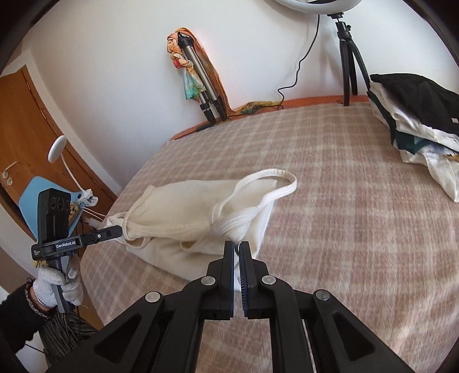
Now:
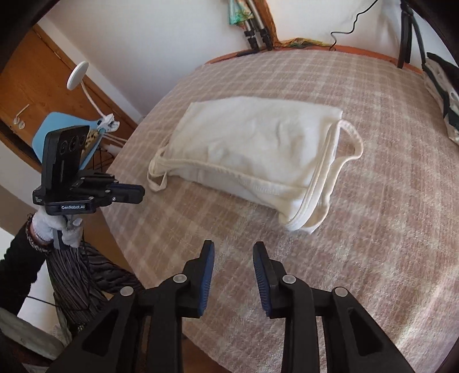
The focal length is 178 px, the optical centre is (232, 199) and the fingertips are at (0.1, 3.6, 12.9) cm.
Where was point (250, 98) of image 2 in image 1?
[200, 181]
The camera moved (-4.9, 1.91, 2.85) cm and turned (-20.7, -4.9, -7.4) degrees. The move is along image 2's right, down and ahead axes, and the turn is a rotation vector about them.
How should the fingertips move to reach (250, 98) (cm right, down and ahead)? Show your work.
Match in image 1: (200, 181)
Lens distortion: too large to triangulate
Estimated depth ≈ 21.6 cm
Right of the camera ≈ 2.6 cm
Down from the camera ≈ -13.8 cm
Offset = (right, down, depth) - fingertips = (2.6, -13.8, 21.6) - (0.1, 3.6, 12.9) = (2.5, -17.4, 8.7) cm
Between the fingers? no
